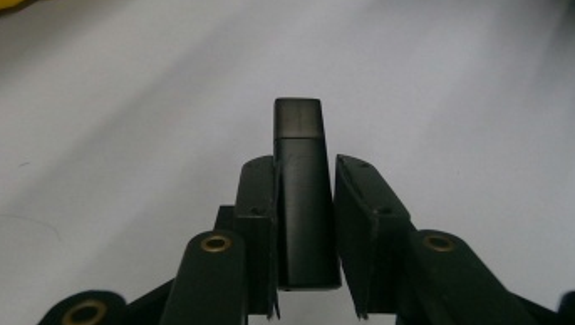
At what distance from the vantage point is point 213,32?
22.2 centimetres

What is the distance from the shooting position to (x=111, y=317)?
0.056 metres

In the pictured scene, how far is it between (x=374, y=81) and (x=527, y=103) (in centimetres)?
8.6

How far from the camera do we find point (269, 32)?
0.225 m

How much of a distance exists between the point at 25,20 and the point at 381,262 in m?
0.255

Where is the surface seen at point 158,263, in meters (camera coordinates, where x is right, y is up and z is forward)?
(-0.056, -0.044, 0.153)

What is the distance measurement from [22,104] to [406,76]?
8.40 inches

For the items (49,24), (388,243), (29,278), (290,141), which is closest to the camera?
(388,243)

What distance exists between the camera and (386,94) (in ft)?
0.683

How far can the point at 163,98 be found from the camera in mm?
195

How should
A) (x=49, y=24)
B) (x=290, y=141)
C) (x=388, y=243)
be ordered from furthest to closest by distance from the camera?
1. (x=49, y=24)
2. (x=290, y=141)
3. (x=388, y=243)

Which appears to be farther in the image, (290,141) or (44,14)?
(44,14)

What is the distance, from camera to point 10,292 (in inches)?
5.56

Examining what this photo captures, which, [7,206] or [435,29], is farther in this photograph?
[435,29]

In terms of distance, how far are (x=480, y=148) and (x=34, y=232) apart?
220mm

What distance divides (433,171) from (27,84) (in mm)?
222

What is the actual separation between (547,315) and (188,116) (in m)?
0.167

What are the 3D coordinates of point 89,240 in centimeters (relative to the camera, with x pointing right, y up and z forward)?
(-8.7, -3.4, 15.5)

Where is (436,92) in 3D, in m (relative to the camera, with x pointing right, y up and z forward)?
(0.084, 0.039, 0.211)

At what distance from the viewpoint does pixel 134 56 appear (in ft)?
0.683

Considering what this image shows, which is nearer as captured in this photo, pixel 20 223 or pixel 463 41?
pixel 20 223

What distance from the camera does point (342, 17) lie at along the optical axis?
23.6cm

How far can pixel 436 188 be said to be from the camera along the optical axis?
0.596ft
